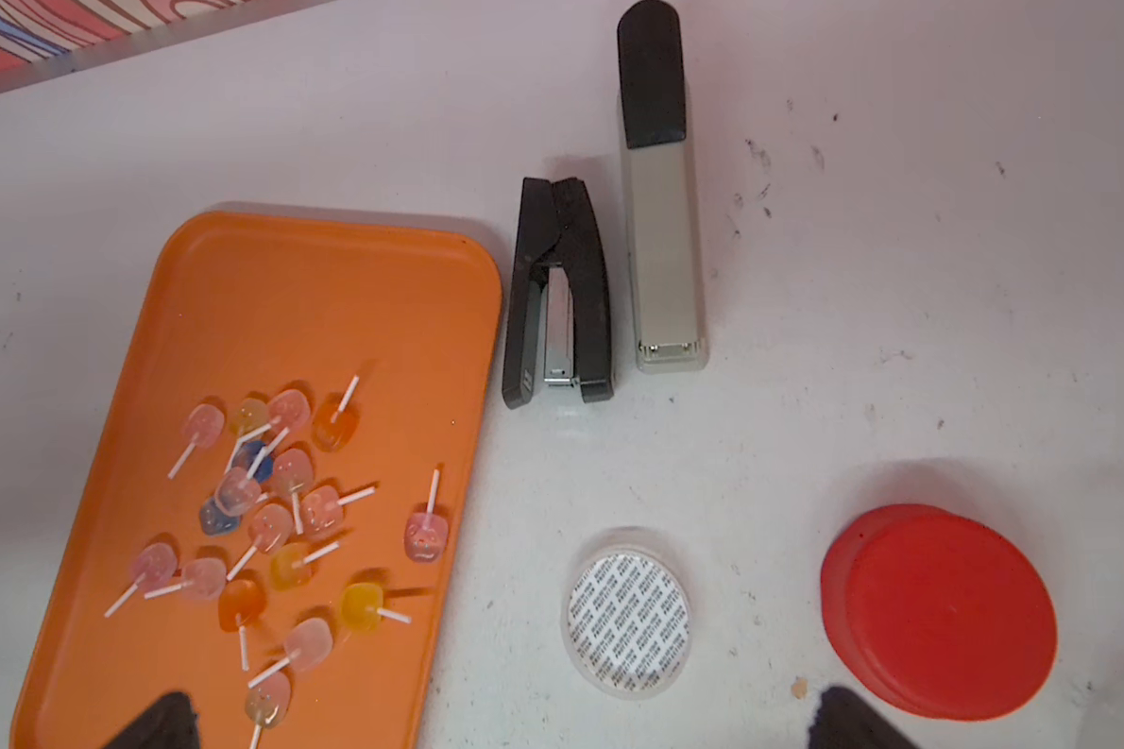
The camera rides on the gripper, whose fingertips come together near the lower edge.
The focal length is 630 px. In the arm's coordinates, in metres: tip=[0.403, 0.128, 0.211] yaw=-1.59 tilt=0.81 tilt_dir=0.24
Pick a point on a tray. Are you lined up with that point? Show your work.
Tray: at (320, 269)
Going straight down, the gripper lands at: (627, 633)
Offset right in the picture ≈ -0.163 m
Offset up in the picture ≈ 0.177 m
Picture right, in the arm's axes = (cos(yaw), sin(yaw)) = (cos(-1.59), sin(-1.59)) = (-0.019, -1.000)
Picture up, in the arm's axes = (-sin(yaw), cos(yaw)) = (1.000, -0.019)
Move = offset right * picture right + offset up * picture up = -0.163 * (-0.019, -1.000) + 0.177 * (1.000, -0.019) = (0.180, 0.160) m
Target = tip + move = (0.403, 0.128) + (0.180, 0.160) = (0.583, 0.288) m
Length of the move = sqrt(0.180^2 + 0.160^2) = 0.241 m
Lined up (within 0.02 m)? 0.241 >= 0.02, so no
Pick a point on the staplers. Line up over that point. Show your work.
Staplers: at (557, 290)
Going straight down, the gripper lands at: (627, 633)
Offset right in the picture ≈ -0.024 m
Offset up in the picture ≈ 0.143 m
Picture right, in the arm's axes = (cos(yaw), sin(yaw)) = (cos(-1.59), sin(-1.59)) = (-0.019, -1.000)
Picture up, in the arm's axes = (-sin(yaw), cos(yaw)) = (1.000, -0.019)
Move = offset right * picture right + offset up * picture up = -0.024 * (-0.019, -1.000) + 0.143 * (1.000, -0.019) = (0.143, 0.021) m
Target = tip + move = (0.403, 0.128) + (0.143, 0.021) = (0.546, 0.149) m
Length of the move = sqrt(0.143^2 + 0.021^2) = 0.145 m
Lined up to begin with (within 0.02 m)? 0.145 >= 0.02, so no
